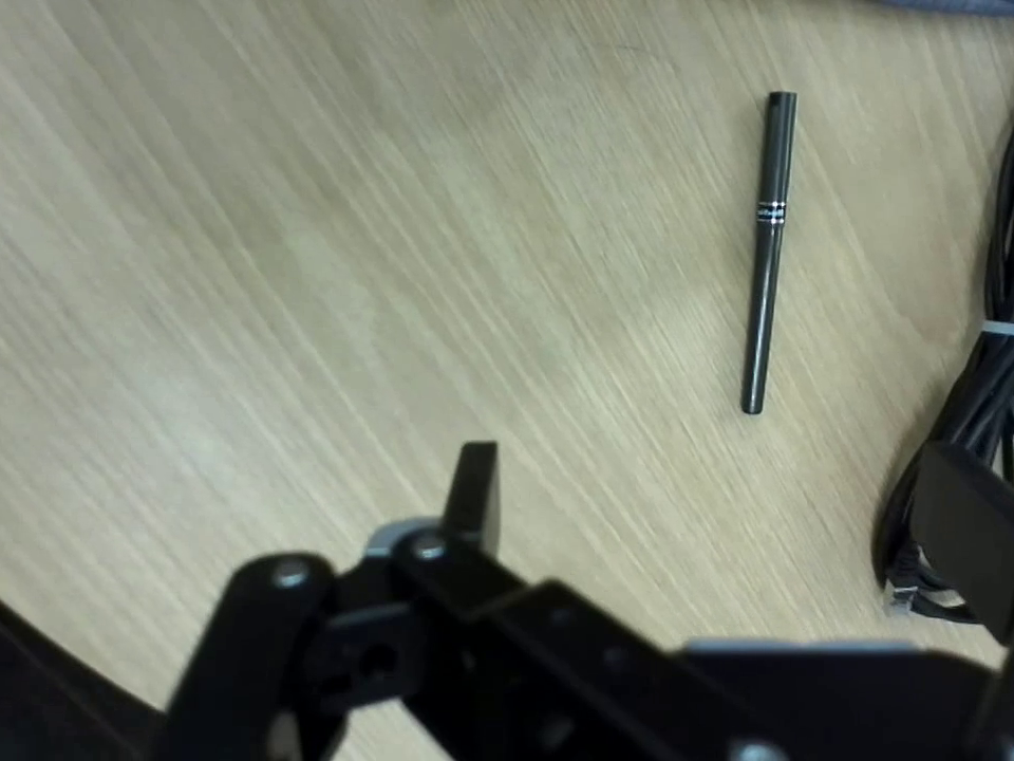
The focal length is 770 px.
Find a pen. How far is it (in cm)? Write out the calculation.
Location: (781, 109)
Edges: (752, 414), (782, 92)
Size in the image = √((782 - 752)² + (414 - 92)²) = 323 px
Physical size ≈ 13.3 cm
Depth = focal length × physical size / size in the image = 770 × 13.3 / 323 = 31.7 cm
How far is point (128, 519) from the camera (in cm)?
30.1
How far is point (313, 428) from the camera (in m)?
0.308
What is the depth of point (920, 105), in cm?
32.0
